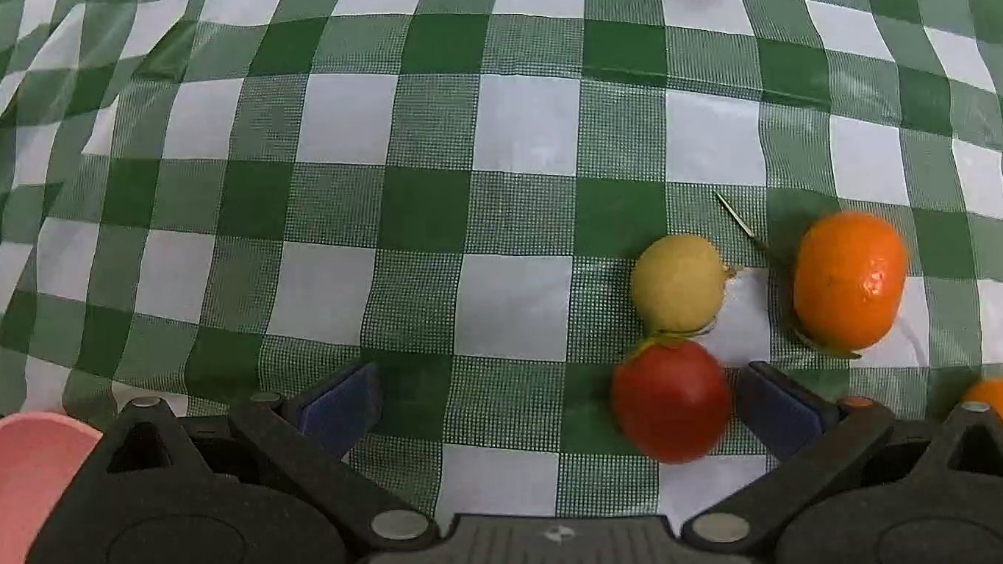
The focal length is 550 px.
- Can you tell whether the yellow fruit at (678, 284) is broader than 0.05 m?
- No.
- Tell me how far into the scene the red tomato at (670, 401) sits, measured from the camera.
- About 12.5 cm.
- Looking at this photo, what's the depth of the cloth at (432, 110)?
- About 16.5 cm.
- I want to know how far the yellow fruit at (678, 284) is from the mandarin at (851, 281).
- About 4.5 cm.
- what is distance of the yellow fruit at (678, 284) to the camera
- About 13.2 cm.
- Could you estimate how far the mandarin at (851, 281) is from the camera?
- About 12.5 cm.
